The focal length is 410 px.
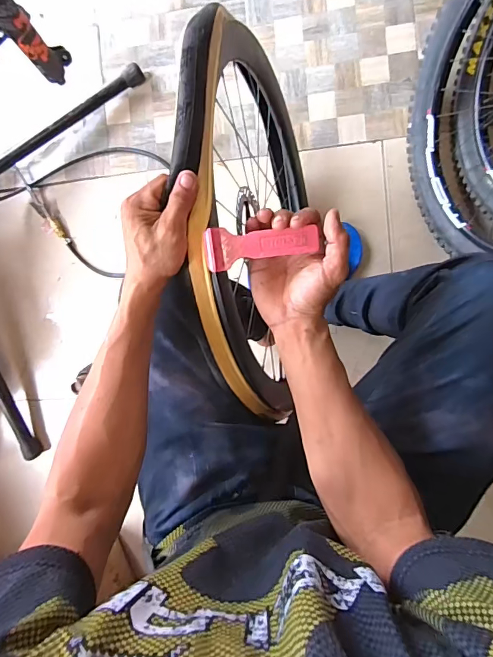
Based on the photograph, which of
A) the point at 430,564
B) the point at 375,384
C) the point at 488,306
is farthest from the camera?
the point at 375,384

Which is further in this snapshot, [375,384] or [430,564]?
[375,384]

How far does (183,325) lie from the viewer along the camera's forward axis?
551mm

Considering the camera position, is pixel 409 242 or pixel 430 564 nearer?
pixel 430 564

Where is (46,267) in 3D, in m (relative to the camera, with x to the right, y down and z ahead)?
(-0.554, -0.173, 1.131)

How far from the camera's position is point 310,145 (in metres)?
0.995

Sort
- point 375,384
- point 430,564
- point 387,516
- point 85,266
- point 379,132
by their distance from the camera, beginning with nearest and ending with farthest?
point 430,564
point 387,516
point 375,384
point 379,132
point 85,266

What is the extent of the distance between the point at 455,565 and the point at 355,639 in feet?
0.371

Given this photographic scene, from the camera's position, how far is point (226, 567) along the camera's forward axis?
14.61 inches

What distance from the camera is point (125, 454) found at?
416 millimetres

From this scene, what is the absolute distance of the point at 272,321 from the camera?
0.453 metres

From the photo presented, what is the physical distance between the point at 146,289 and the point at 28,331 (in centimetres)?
90.0

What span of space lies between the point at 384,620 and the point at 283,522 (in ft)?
0.603

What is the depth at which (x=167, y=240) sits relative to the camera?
0.406 m

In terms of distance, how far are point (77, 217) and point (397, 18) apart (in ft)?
3.097

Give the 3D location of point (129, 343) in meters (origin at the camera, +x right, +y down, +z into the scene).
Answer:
(-0.120, 0.013, 0.423)

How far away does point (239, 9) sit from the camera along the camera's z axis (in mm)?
966

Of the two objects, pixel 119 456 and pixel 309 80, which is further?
pixel 309 80

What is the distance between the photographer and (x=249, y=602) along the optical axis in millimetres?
331

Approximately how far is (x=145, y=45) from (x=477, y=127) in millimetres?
832

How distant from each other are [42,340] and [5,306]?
0.144 m

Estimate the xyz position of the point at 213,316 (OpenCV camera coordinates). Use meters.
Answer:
(-0.038, -0.015, 0.468)

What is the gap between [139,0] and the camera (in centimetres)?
99.2
